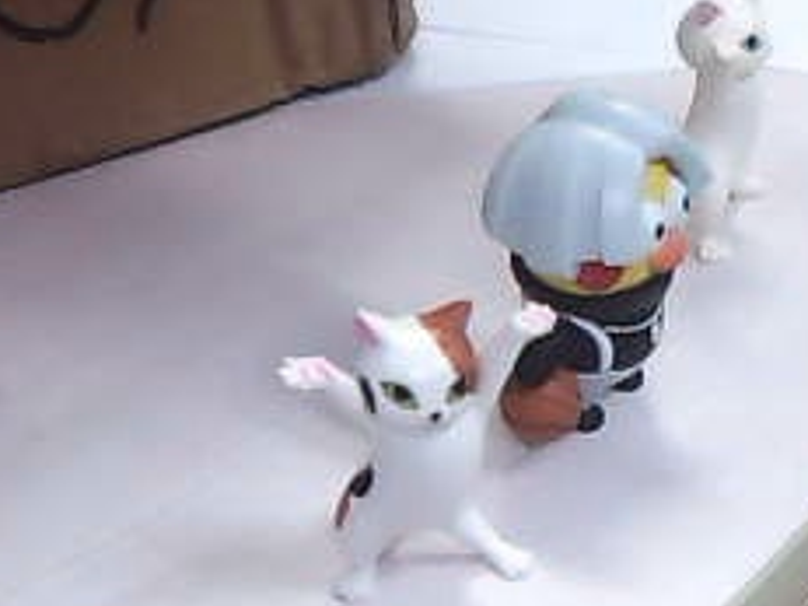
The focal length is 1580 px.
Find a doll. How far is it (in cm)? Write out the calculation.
Position in the image: (585, 201)
Edge pixels: (516, 431), (625, 102)
Apparent size = sqrt((625 - 516)**2 + (431 - 102)**2) = 347 px
Actual size ~ 6.4 cm
Depth = focal length * actual size / apparent size = 1580 * 6.4 / 347 = 29.1 cm
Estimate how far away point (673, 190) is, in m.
0.27
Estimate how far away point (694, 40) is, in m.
0.33
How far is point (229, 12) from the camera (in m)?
0.39
